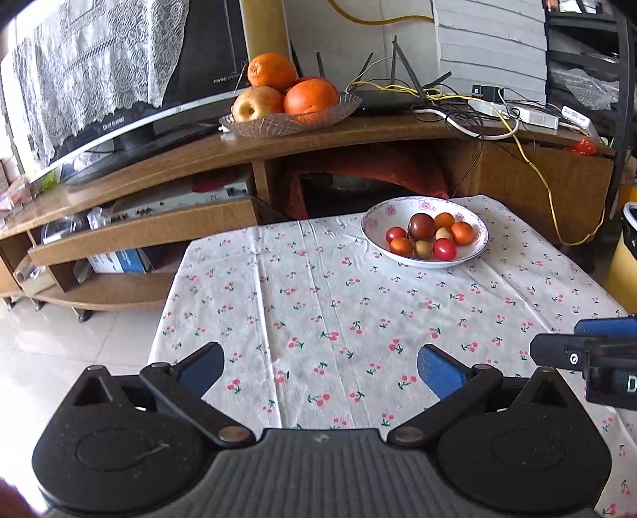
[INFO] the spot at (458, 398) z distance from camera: 69 mm.
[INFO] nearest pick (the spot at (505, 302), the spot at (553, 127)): The spot at (505, 302).
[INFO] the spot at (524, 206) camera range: 526 mm.
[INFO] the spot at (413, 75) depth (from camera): 565 mm.
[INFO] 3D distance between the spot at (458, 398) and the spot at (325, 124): 451 mm.
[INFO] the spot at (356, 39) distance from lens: 661 mm.
